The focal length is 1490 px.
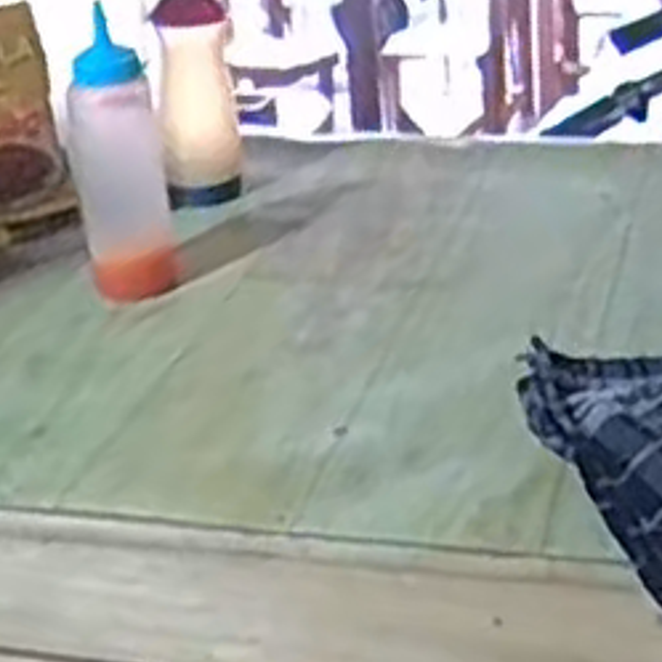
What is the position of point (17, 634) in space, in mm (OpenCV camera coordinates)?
(-162, 156, 816)

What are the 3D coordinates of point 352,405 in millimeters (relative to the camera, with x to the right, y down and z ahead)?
(13, 41, 849)

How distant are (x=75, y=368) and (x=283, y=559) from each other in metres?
0.22

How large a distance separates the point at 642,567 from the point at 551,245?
0.37 m

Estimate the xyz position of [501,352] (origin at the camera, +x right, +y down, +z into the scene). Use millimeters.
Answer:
(101, 13, 883)

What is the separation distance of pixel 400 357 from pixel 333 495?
0.467 feet

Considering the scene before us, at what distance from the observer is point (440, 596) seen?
0.72 metres

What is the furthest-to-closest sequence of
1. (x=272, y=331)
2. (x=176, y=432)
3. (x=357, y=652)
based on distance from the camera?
(x=272, y=331)
(x=176, y=432)
(x=357, y=652)

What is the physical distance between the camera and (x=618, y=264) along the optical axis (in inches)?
38.68

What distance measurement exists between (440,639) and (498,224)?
0.40 meters

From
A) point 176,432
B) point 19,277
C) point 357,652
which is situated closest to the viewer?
point 357,652

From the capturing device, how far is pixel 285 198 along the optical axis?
1146mm

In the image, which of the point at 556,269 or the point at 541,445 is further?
the point at 556,269

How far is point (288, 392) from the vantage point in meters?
0.87

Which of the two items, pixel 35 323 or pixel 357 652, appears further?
pixel 35 323

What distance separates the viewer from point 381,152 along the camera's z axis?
119.8cm

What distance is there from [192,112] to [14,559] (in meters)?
0.43

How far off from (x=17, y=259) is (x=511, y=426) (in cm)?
43.8

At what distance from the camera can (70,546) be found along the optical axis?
777mm

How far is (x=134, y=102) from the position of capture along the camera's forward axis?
953 mm

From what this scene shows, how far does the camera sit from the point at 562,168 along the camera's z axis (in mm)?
1132

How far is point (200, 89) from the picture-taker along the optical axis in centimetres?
110.9

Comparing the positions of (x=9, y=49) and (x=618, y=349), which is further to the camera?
(x=9, y=49)
